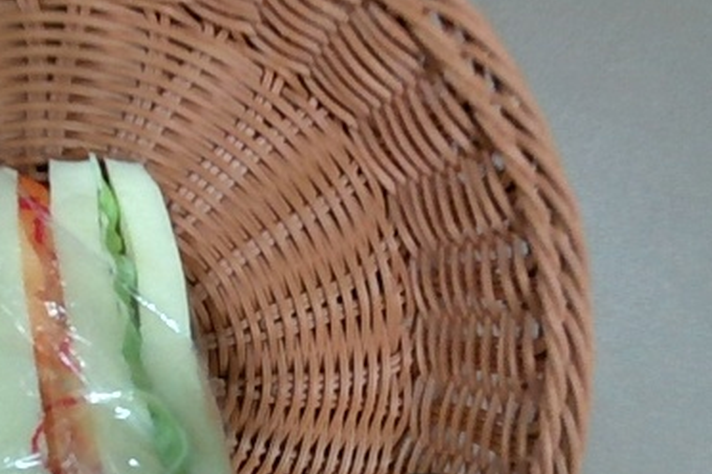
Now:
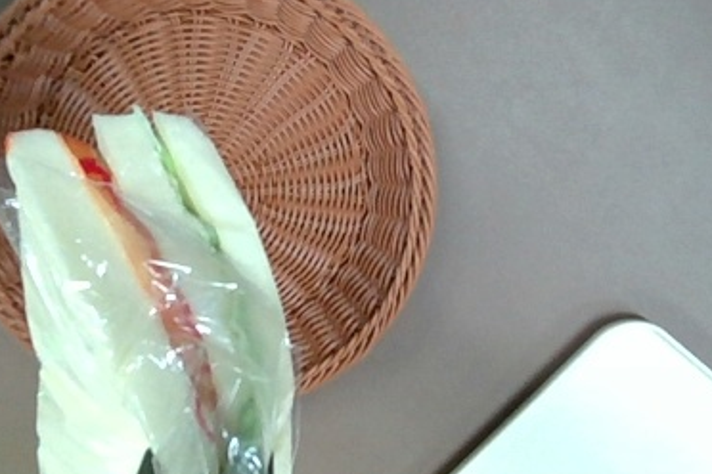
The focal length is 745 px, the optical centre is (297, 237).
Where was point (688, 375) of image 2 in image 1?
out of view
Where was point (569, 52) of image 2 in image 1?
out of view
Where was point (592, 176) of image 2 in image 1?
out of view
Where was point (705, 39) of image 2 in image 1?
out of view
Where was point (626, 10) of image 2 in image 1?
out of view
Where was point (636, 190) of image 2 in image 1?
out of view
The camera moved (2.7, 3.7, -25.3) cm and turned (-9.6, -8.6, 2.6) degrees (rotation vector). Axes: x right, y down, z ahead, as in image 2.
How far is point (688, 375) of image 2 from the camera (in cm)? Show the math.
Same point in image 1: out of view, so can't triangulate
Estimated depth ≈ 54.3 cm
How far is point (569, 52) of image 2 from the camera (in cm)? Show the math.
Same point in image 1: out of view, so can't triangulate
Estimated depth ≈ 46.9 cm
